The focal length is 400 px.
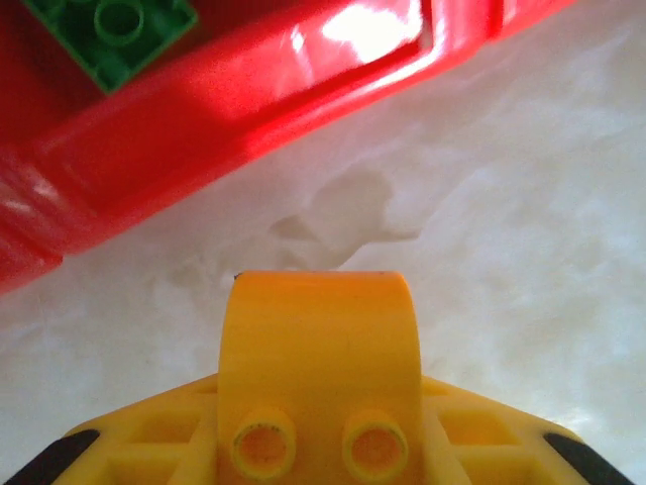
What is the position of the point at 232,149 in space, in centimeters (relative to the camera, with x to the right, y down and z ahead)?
(-2.0, -2.3, 9.6)

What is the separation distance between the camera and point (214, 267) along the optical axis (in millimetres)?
126

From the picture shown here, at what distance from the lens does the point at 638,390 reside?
12.4cm

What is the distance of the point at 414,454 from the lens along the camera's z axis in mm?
64

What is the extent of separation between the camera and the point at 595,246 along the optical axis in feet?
0.412

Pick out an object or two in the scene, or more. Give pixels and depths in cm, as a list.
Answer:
- red wall [202,111]: 8.9 cm
- green lego [116,25]: 10.7 cm

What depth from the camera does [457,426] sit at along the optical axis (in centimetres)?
7.1

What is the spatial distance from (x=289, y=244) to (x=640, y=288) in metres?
0.113

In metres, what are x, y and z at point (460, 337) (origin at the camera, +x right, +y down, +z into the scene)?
(0.046, 0.029, 0.125)

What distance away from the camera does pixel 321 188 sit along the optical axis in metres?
0.127

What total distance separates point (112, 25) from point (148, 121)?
0.043m

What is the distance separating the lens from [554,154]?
0.127 m

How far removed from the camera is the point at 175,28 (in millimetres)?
105

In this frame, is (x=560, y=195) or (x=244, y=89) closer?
(x=244, y=89)

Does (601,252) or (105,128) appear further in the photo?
(601,252)

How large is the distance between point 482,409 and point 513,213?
0.075 m
